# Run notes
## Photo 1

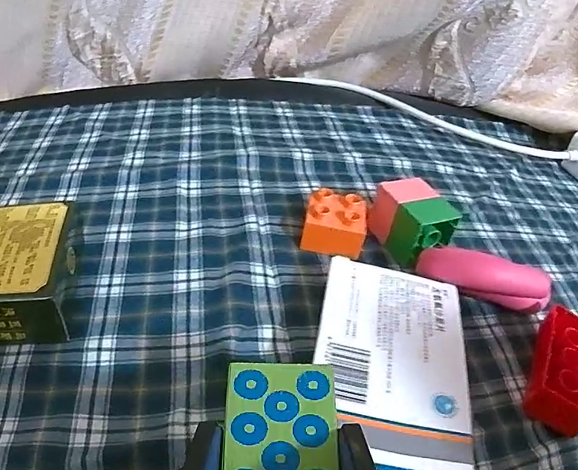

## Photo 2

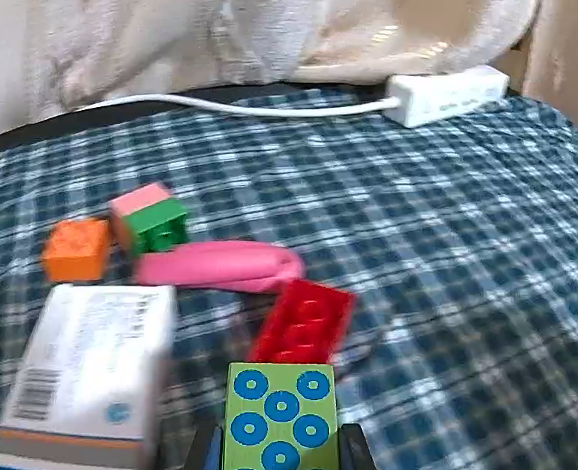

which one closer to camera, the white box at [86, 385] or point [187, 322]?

the white box at [86, 385]

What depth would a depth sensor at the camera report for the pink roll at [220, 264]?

about 0.22 m

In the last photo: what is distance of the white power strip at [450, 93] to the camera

about 0.43 m

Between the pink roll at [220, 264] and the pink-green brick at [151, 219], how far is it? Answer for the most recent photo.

about 0.05 m

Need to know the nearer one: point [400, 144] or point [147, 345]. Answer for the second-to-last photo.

point [147, 345]

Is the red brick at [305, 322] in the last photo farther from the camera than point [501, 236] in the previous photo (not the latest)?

no

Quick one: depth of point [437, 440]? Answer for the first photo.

about 0.14 m

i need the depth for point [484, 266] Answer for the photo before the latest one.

about 0.21 m

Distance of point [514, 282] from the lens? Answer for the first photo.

about 0.21 m

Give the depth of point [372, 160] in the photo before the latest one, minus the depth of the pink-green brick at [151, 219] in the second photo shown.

0.09 m

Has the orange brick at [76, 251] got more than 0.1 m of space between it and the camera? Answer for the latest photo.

yes

